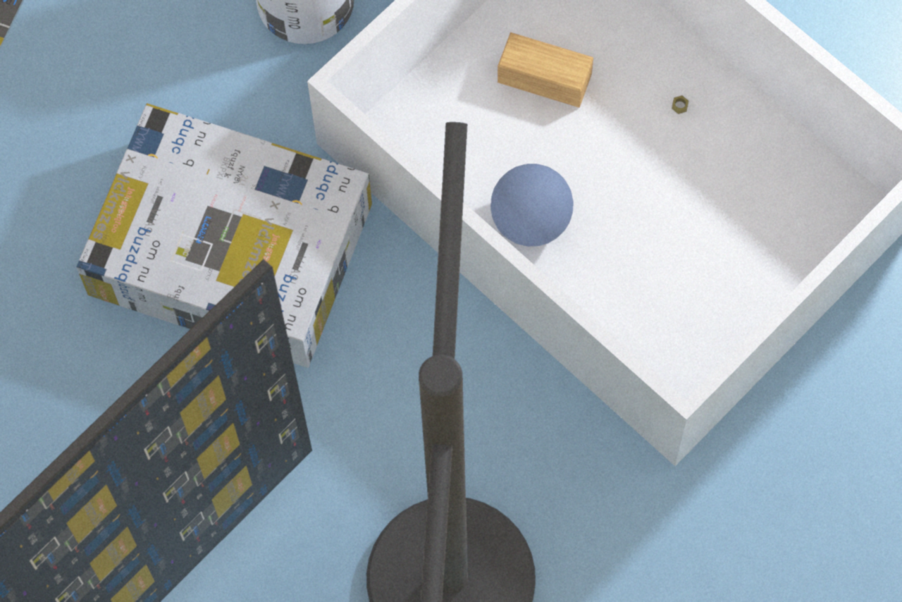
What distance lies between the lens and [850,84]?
197.0 cm

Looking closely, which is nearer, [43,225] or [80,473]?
[80,473]

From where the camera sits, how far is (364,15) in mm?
2130

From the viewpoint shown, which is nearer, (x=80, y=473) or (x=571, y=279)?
(x=80, y=473)

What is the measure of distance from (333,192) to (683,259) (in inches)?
11.39

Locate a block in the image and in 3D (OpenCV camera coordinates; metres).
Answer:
(545, 70), at (0.077, -0.189, 2.069)

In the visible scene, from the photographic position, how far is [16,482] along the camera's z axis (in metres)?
1.991

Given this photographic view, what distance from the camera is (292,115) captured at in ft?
6.886

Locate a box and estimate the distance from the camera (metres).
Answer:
(222, 224), 1.996 metres

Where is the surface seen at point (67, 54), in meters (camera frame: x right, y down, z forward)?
(-0.322, -0.207, 2.121)

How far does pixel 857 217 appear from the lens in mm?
2057

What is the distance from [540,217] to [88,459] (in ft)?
1.909

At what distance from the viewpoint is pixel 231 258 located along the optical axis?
1986 millimetres

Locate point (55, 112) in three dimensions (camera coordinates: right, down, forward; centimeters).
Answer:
(-32.9, -15.7, 210.3)

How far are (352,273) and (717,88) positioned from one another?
342 mm

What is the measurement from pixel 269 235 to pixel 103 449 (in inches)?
19.29

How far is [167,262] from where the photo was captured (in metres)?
1.985

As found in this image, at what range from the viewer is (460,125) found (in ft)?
5.039

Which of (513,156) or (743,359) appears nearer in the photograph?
(743,359)
